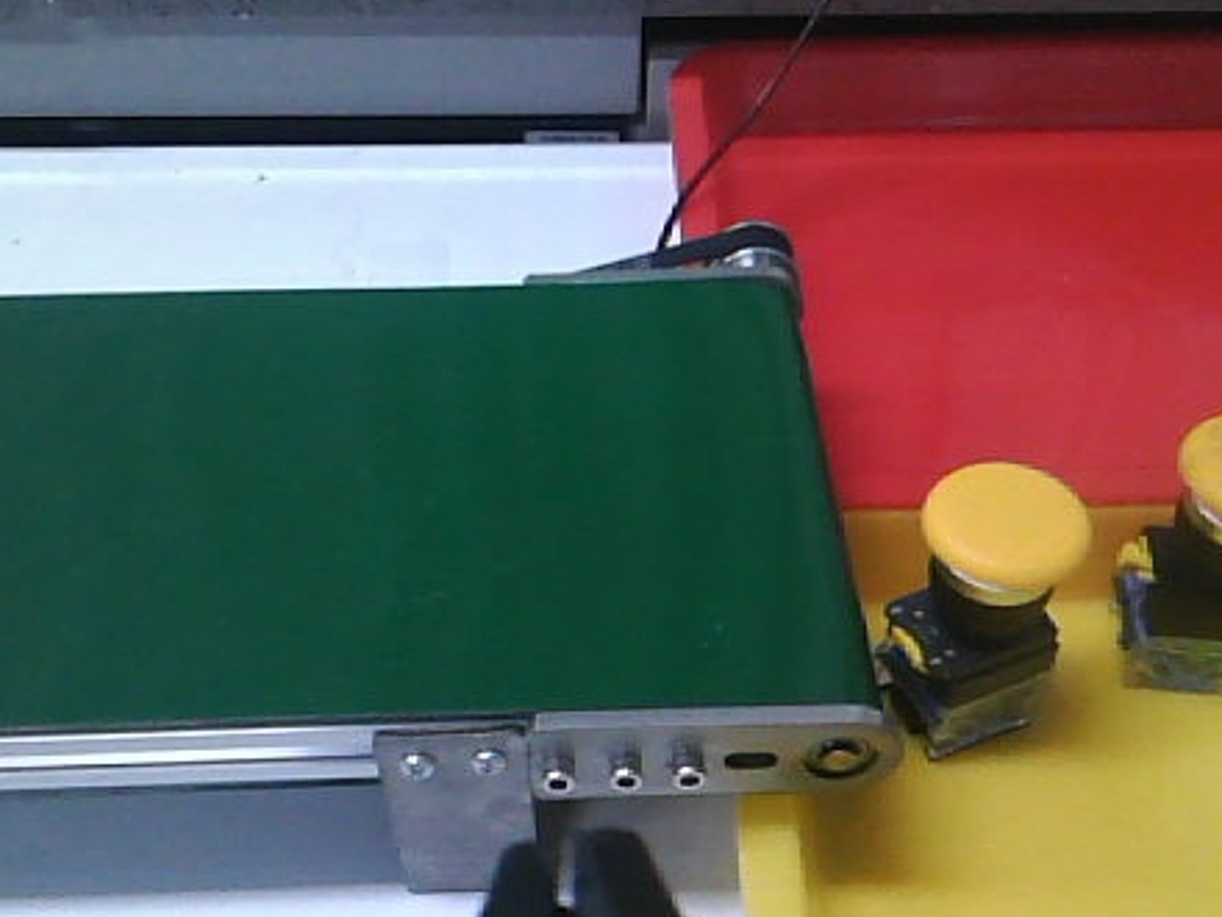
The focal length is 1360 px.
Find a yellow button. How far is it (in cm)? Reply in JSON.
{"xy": [1003, 526], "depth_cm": 31.5}
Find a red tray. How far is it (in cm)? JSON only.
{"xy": [1084, 243], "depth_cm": 51.0}
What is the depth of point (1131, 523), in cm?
38.3
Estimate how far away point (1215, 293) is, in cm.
49.0
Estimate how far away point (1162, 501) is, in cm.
38.2
